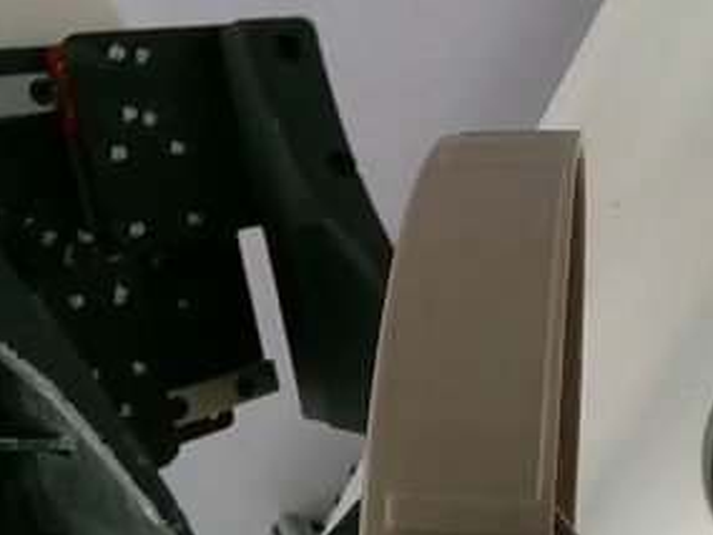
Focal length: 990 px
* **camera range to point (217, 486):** 84 cm
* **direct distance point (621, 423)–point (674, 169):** 16 cm
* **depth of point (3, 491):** 21 cm
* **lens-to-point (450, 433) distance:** 10 cm
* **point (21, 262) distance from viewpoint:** 23 cm
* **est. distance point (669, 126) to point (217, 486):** 48 cm
